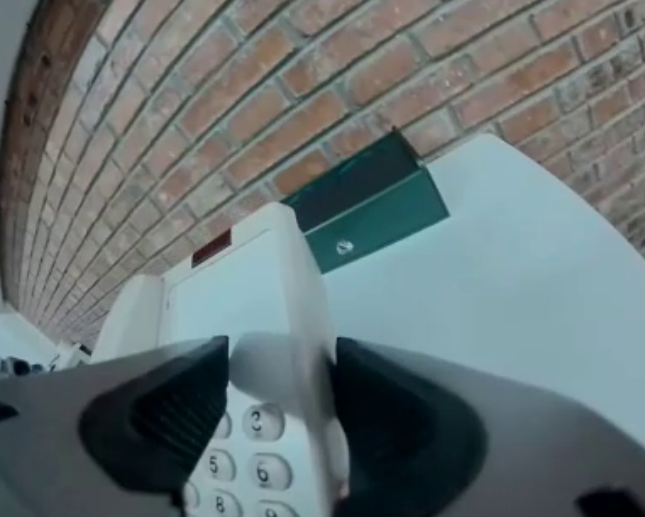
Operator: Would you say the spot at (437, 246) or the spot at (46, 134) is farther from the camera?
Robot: the spot at (46, 134)
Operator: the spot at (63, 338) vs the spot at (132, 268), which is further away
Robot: the spot at (63, 338)
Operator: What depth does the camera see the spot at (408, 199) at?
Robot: around 270 mm
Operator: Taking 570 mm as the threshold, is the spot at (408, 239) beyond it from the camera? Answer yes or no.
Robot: no
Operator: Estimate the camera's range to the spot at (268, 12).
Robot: around 244 mm
